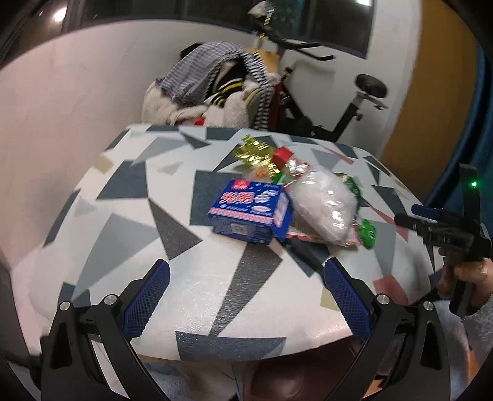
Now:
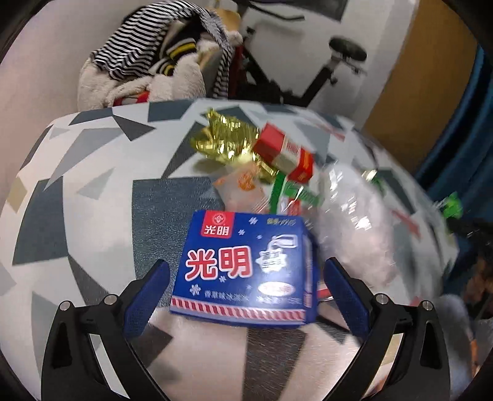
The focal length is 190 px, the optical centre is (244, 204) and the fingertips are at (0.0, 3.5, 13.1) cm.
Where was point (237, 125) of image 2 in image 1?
[264, 147]
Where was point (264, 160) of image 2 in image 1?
[277, 167]
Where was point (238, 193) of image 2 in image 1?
[254, 178]
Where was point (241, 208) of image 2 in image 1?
[253, 181]
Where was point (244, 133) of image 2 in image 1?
[268, 152]
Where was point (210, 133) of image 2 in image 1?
[245, 149]
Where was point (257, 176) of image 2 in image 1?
[269, 175]
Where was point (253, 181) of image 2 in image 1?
[265, 174]
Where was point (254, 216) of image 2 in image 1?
[259, 183]
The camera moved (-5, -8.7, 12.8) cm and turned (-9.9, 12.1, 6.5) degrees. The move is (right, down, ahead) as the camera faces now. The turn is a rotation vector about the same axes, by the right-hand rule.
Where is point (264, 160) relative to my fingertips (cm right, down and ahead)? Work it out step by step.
In image 1: (277, 167)
Lens distortion: small
With the camera's turn undone = (277, 167) rotated by (9.9, -12.1, -6.5) degrees = (231, 131)
Shift in x = 231 - 264 = -33 px
Pixels from centre = 231 - 244 = -13 px
Depth = (focal length · move right - pixels from centre · move ahead) / shift = (190 · (-5) - (-13) · 12.8) / (-33) = (-950 - (-166.4)) / (-33) = -783.6 / (-33) = 23.7 cm
Right of the camera ≈ 2.5 cm
Down from the camera ≈ -5.7 cm
From the fingertips = (right, down, depth) - fingertips = (2.5, -5.7, 23.7) - (0.0, 3.5, 13.1) = (2.5, -9.2, 10.6) cm
Between the fingers? no
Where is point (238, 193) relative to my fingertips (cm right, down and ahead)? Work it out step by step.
In image 1: (254, 178)
Lens distortion: small
With the camera's turn undone = (254, 178) rotated by (9.9, -12.1, -6.5) degrees = (208, 144)
Shift in y = 144 - 193 = -49 px
Pixels from centre = 144 - 204 = -60 px
Depth = (focal length · move down - pixels from centre · move ahead) / shift = (190 · (-8.7) - (-60) · 12.8) / (-49) = (-1653 - (-768)) / (-49) = -885 / (-49) = 18.1 cm
Right of the camera = (x - centre x) · depth / focal length = (238 - 244) · 18.1 / 190 = -0.6 cm
Down from the camera = (y - centre y) · depth / focal length = (193 - 204) · 18.1 / 190 = -1.0 cm
From the fingertips = (right, down, depth) - fingertips = (-0.6, -1.0, 18.1) - (0.0, 3.5, 13.1) = (-0.6, -4.5, 5.0) cm
Between the fingers? no
